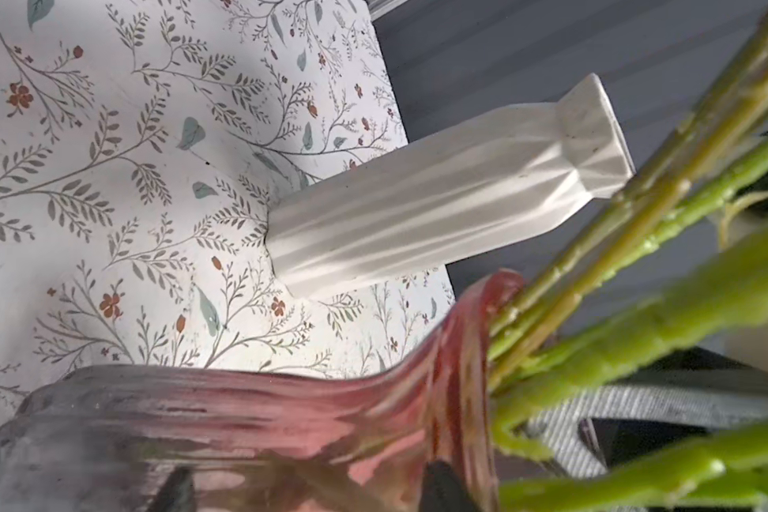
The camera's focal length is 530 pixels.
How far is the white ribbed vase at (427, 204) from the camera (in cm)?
34.2
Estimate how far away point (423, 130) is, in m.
0.754
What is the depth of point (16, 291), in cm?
24.9
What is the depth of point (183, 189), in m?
0.353
